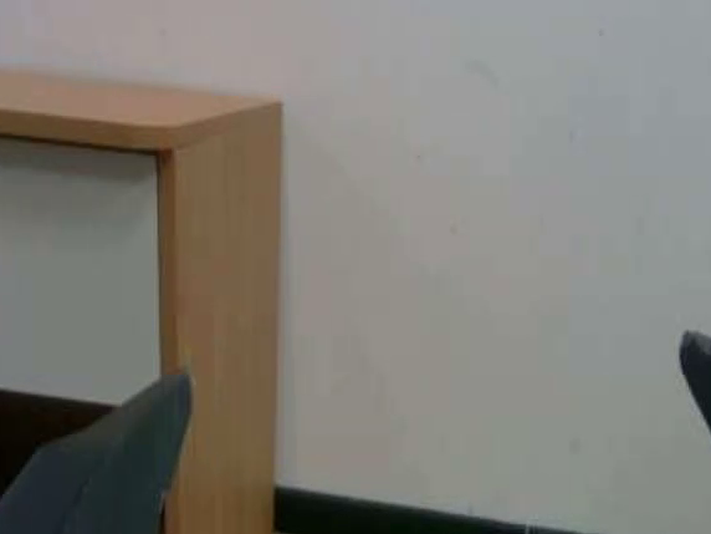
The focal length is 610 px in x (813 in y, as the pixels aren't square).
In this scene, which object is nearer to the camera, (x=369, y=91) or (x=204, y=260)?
(x=204, y=260)

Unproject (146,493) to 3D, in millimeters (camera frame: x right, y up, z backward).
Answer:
(-36, -30, -106)

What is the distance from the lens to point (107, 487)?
92 millimetres

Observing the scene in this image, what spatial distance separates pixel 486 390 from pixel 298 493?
0.962 feet

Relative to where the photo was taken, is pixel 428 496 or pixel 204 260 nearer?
pixel 204 260

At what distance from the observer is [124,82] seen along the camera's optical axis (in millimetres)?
776

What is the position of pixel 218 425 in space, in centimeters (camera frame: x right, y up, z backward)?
(-13.0, -11.3, -58.0)

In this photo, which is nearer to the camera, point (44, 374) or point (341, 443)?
point (44, 374)

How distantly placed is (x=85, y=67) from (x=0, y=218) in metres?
0.361

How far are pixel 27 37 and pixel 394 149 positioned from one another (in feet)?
1.530

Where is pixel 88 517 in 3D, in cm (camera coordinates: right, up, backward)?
(-3.8, -2.7, -8.7)

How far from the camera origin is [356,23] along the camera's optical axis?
0.728 metres

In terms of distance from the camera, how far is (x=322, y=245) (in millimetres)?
789

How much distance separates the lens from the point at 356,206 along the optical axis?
2.538 feet

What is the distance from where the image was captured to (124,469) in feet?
0.323

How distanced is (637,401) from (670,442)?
0.069m

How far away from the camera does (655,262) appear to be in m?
0.742

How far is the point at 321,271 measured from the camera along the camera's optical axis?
79.7 centimetres

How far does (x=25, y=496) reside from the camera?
0.087 m

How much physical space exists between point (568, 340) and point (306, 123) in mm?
397

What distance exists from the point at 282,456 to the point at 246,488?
0.516ft
